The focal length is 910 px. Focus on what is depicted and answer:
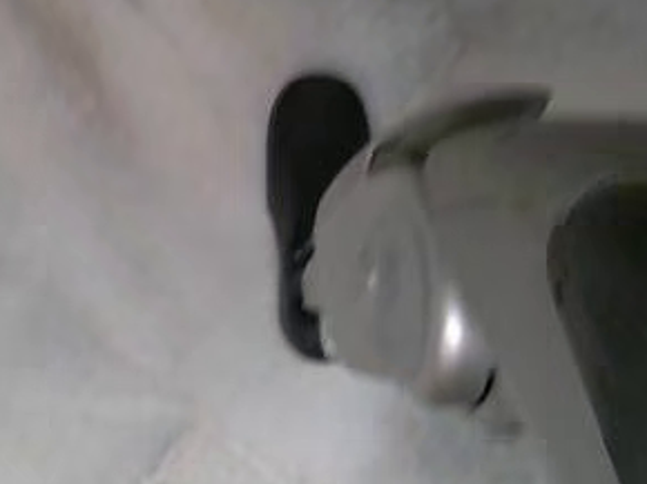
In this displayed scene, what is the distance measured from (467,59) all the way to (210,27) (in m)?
0.173

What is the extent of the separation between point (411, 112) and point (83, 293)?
25.4 centimetres

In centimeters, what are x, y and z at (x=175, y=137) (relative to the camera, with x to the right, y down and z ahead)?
(-10.0, -7.1, 59.9)

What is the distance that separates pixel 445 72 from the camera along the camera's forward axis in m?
0.617

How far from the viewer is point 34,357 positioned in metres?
0.611

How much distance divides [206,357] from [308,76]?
204 millimetres

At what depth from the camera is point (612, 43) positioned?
629 millimetres

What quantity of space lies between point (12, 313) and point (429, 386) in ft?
1.393

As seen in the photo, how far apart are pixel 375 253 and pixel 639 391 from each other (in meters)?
0.199

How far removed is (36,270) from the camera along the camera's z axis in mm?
601

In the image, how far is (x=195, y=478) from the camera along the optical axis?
638mm

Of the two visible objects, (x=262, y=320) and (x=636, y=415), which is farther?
(x=262, y=320)

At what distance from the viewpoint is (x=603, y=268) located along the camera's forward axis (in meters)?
0.098

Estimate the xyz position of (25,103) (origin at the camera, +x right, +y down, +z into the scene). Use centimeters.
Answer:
(-20.0, -9.3, 58.3)

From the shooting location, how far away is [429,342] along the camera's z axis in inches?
9.86

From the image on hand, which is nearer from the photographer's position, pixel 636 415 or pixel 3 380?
pixel 636 415

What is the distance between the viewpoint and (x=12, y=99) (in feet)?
1.908

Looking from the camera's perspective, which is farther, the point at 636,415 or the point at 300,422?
the point at 300,422

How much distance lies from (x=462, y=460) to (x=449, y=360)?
0.437 m

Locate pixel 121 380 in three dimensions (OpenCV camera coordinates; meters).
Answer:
(-0.140, 0.096, 0.620)

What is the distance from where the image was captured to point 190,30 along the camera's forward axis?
0.590 meters
